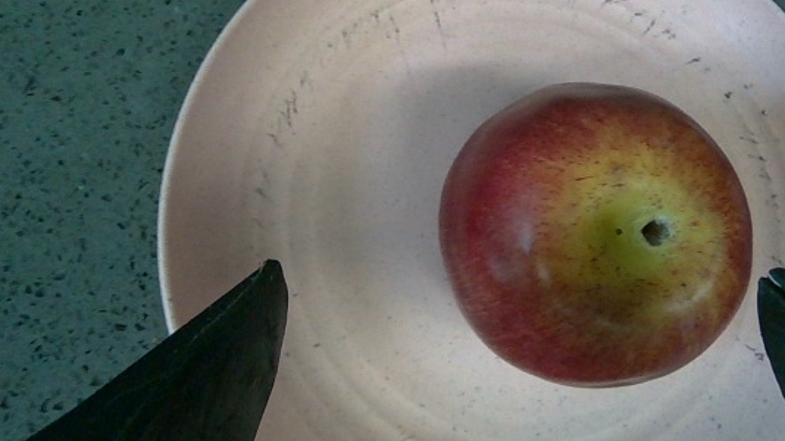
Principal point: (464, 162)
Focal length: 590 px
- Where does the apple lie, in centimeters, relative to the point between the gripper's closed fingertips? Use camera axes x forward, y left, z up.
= (2.4, -2.0, 0.9)
